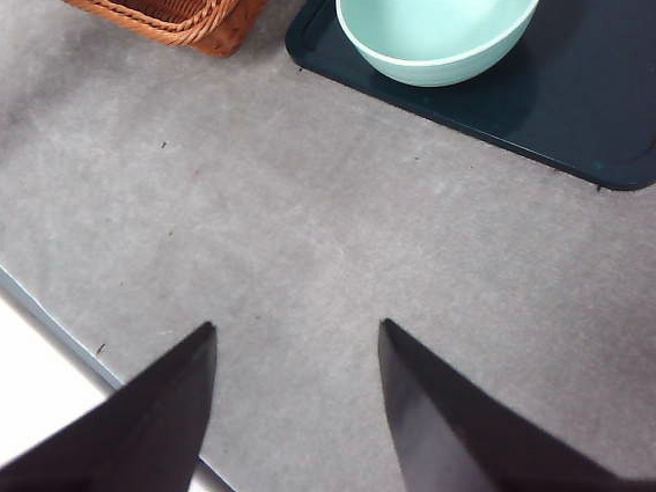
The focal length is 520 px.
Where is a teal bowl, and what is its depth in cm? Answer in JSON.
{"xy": [433, 8], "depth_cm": 36.3}
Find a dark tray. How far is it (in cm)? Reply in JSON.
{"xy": [569, 101], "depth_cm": 31.1}
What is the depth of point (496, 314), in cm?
28.5
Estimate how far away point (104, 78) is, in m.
0.461
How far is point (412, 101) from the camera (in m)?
0.347
